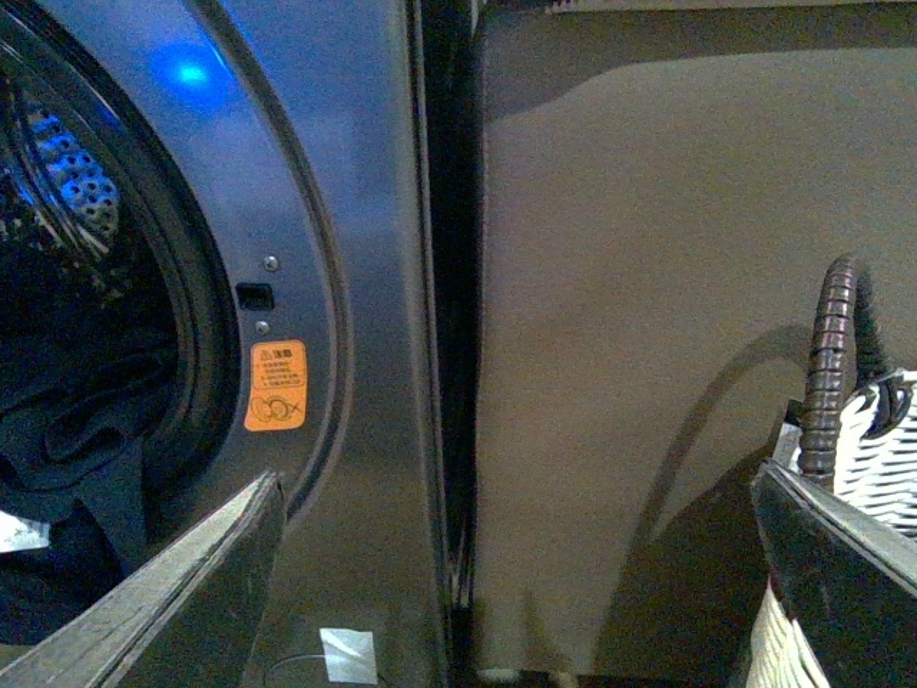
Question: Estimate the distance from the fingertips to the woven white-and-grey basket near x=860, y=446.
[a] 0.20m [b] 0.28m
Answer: [b] 0.28m

